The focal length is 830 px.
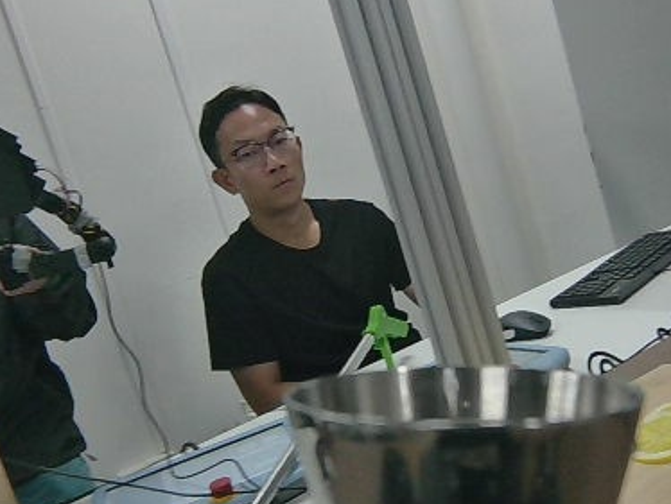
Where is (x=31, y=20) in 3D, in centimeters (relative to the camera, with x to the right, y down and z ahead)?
(-86.5, -66.1, 243.2)

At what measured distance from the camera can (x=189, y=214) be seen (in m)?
2.638

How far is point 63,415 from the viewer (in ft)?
5.140

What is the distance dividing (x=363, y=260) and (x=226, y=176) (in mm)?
335

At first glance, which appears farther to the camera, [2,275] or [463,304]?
[2,275]

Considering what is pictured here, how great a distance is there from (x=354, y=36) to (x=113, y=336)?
199.2cm

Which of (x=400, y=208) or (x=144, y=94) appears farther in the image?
(x=144, y=94)

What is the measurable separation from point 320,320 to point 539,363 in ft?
2.158

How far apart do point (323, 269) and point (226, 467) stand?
67.1cm

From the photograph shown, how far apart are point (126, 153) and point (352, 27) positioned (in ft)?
6.472

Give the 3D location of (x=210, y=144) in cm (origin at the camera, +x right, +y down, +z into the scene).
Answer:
(-24.9, -21.6, 168.9)

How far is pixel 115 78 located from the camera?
254.1cm

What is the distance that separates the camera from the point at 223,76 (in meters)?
2.713

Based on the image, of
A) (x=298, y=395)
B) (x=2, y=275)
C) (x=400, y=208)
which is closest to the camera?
(x=298, y=395)

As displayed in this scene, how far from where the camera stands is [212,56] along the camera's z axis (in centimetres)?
269.7

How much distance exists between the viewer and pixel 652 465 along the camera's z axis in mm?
589

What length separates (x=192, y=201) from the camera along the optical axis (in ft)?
8.669

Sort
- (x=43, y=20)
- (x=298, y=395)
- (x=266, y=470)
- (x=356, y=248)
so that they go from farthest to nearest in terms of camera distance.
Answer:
1. (x=43, y=20)
2. (x=356, y=248)
3. (x=266, y=470)
4. (x=298, y=395)

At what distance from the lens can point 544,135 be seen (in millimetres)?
2687

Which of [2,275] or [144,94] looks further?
[144,94]

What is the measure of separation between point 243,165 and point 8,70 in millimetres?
1098

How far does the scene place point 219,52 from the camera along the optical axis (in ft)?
8.889

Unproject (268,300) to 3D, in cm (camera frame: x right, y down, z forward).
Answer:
(-13.4, 9.7, 169.0)
